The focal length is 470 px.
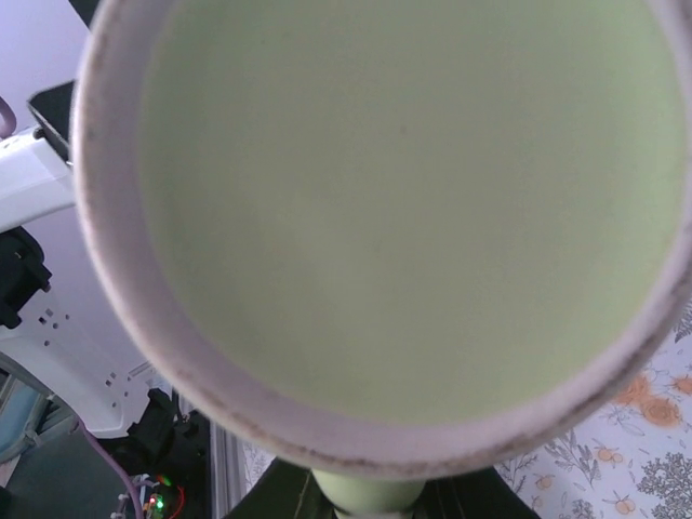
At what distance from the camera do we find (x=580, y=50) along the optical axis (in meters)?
0.05

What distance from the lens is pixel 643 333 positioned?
5.0 cm

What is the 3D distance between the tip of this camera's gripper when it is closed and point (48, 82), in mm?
755

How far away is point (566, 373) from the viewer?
0.05m

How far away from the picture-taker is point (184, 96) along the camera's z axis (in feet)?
0.17

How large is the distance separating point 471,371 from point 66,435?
3.333 ft

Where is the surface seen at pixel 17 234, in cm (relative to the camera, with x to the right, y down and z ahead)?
(-29.9, -2.3, 43.9)

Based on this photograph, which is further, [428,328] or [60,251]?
[60,251]

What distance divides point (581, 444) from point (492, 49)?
1.579ft

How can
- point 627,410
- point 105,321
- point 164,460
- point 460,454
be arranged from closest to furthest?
point 460,454, point 627,410, point 164,460, point 105,321

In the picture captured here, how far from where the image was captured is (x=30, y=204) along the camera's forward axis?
34.1cm

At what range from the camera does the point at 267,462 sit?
607 mm

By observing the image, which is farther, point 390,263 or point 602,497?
point 602,497

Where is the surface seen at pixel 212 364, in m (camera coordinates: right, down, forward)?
(-0.015, 0.012, 0.052)

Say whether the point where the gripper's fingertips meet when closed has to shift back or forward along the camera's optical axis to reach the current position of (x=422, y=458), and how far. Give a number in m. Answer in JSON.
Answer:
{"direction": "back", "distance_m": 0.046}

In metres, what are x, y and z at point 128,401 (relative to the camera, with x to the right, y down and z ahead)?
(-0.252, 0.165, 0.550)

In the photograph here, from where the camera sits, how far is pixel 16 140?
1.028ft

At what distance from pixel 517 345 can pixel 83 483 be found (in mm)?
881

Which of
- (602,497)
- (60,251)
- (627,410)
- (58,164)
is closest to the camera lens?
(58,164)

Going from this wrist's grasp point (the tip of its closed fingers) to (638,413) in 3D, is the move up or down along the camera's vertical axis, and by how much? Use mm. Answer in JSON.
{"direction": "down", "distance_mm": 114}

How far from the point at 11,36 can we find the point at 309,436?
0.78 m

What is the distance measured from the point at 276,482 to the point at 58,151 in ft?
1.01

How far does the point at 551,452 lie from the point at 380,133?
0.48 m

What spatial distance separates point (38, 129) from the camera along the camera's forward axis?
298mm

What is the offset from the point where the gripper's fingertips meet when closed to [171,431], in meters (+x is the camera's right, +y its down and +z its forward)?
(-0.234, 0.190, 0.519)

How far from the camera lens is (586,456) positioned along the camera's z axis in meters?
0.42
